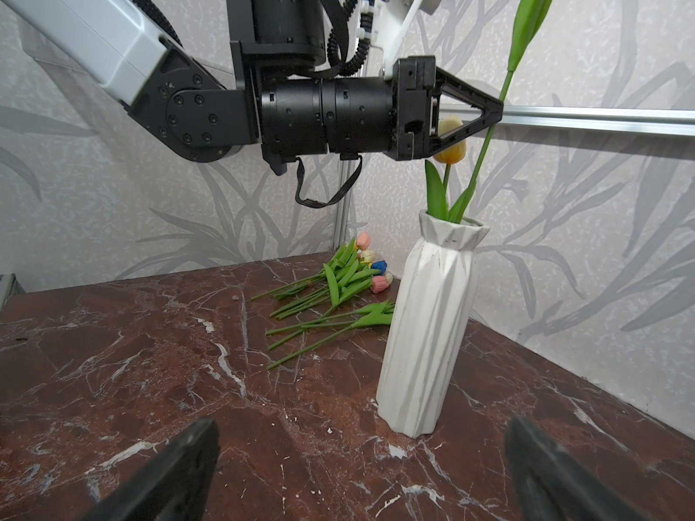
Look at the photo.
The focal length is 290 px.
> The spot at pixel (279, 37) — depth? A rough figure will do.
about 22cm
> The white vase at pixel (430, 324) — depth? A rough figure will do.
about 30cm
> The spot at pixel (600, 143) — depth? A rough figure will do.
about 47cm
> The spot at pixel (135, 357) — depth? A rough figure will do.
about 41cm
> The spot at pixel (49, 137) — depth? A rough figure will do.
about 53cm
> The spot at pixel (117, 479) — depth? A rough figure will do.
about 27cm
